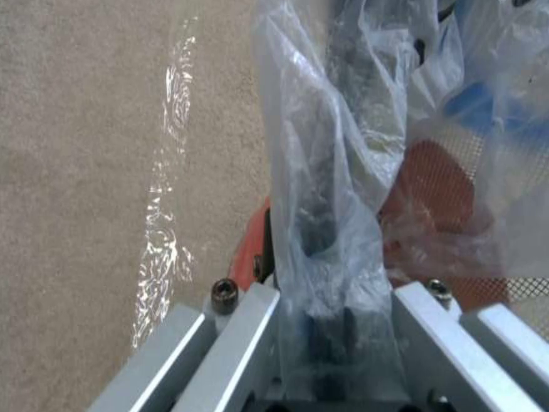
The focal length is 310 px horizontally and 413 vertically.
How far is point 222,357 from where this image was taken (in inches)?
2.78

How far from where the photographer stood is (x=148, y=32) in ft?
1.573

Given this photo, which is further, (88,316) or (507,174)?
(88,316)

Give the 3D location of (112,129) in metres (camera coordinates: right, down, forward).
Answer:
(-0.220, -0.078, 0.422)

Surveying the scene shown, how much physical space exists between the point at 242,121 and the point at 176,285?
8.15 inches

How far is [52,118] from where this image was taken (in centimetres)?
40.6

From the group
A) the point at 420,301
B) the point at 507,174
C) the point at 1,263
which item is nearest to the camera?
the point at 420,301

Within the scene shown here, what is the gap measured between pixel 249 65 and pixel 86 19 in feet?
0.812

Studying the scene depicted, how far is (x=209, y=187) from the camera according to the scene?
432 millimetres

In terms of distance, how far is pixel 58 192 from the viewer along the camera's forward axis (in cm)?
38.2

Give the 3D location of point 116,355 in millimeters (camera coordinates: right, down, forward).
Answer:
(-176, 126, 348)

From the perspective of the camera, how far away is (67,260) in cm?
36.3

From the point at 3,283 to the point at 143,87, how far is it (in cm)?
24.6

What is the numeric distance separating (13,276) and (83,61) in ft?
0.766

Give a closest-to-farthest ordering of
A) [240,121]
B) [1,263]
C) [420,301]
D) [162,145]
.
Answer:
[420,301], [1,263], [162,145], [240,121]

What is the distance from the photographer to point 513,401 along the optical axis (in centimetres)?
5.8

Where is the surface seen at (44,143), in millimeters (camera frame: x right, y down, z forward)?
(-293, -59, 395)

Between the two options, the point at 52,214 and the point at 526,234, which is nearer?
the point at 526,234

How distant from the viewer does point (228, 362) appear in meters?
0.069

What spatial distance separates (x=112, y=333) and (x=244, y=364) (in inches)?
13.57

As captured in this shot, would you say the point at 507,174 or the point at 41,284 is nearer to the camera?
the point at 507,174

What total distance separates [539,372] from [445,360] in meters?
0.018

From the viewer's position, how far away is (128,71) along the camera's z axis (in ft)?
1.485
